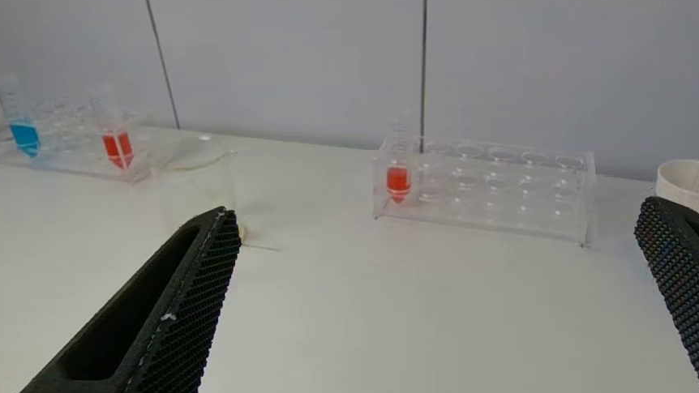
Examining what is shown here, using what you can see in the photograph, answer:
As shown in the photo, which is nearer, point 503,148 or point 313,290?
point 313,290

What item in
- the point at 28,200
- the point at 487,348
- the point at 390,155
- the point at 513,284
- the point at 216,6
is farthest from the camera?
the point at 216,6

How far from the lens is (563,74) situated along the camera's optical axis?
0.649 meters

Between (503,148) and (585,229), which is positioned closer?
(585,229)

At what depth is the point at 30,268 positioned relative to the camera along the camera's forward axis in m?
0.565

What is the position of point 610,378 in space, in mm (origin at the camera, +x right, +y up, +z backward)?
(205, -143, -387)

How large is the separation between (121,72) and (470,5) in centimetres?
54.2

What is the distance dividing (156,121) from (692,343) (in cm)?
88.9

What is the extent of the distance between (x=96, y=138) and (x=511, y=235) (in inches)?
20.87

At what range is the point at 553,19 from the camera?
2.043 ft

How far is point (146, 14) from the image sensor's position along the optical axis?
79.6 cm

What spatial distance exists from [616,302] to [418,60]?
1.296 ft

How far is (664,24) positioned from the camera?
0.587m

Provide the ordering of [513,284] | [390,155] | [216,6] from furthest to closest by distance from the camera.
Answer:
1. [216,6]
2. [390,155]
3. [513,284]

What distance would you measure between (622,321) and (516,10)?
0.385m

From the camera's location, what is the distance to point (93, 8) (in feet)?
2.692

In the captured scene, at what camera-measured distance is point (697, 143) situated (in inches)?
25.05

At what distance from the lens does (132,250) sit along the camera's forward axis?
22.88 inches

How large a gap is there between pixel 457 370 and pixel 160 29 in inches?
25.59

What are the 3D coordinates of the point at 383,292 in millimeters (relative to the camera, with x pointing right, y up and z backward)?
(34, -92, -495)

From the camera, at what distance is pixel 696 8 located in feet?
1.871

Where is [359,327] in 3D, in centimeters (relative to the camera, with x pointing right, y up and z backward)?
(1.0, -11.5, -45.6)

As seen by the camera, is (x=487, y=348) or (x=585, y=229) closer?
(x=487, y=348)
